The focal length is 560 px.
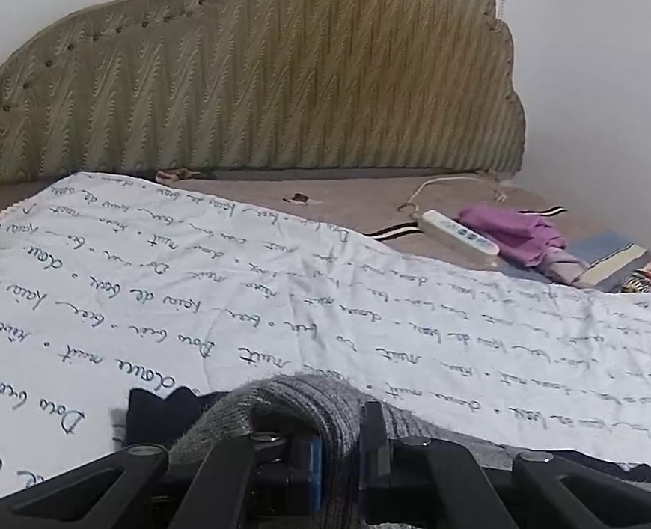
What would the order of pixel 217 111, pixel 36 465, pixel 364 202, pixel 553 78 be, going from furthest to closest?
1. pixel 553 78
2. pixel 364 202
3. pixel 217 111
4. pixel 36 465

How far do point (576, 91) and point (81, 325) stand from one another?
225.9 centimetres

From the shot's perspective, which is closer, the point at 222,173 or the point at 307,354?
the point at 307,354

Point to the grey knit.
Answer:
[310,406]

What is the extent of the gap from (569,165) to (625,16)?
0.716 metres

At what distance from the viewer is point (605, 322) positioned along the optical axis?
2.547 ft

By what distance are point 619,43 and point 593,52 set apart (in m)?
0.130

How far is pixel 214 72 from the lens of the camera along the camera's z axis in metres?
0.994

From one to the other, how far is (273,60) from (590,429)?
0.904 metres

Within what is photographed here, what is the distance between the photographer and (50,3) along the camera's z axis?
29.31 inches

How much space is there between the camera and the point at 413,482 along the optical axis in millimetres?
93

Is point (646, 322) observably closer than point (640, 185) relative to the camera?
Yes

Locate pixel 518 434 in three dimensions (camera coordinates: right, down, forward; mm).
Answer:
(174, 154, 469)

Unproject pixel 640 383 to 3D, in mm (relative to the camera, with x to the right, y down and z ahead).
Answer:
(407, 152, 628)

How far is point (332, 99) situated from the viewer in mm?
1266

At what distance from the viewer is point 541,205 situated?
178.0cm

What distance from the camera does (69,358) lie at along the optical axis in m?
0.394

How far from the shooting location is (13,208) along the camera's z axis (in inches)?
24.04
